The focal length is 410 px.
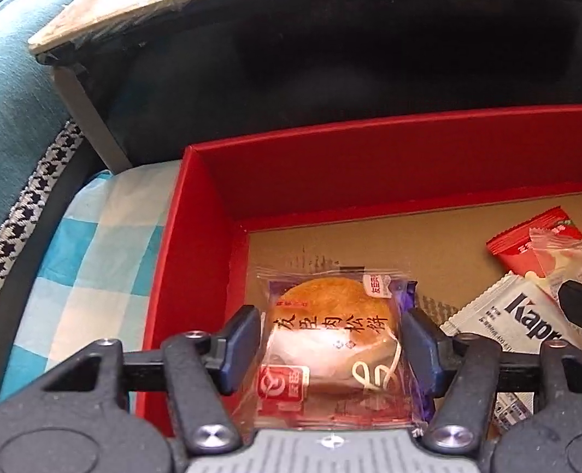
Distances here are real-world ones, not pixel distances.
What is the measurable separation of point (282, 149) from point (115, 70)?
12.8cm

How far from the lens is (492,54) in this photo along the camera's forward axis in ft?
0.671

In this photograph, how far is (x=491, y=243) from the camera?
206mm

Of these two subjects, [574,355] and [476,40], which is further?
[476,40]

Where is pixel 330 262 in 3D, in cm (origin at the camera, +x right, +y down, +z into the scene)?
(2.2, 1.5, 23.2)

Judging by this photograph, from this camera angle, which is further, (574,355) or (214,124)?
(214,124)

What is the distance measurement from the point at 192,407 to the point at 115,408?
1.5cm

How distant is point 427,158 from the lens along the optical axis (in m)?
0.210

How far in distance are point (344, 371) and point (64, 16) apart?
28.9 cm

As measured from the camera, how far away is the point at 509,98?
0.756 feet

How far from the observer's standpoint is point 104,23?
0.646 feet

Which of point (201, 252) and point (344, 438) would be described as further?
point (201, 252)

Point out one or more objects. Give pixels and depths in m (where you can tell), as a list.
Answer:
- red box [436,169]: 0.216 m
- blue-and-white checked cloth [92,245]: 0.279 m
- round pastry [335,341]
- white packet [513,321]: 0.169 m

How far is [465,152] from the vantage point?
0.668ft

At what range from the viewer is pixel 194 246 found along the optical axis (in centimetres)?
20.0

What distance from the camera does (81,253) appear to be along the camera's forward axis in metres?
0.276

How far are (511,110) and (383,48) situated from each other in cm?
8.1

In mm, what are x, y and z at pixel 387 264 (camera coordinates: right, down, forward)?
(54, 16, 224)
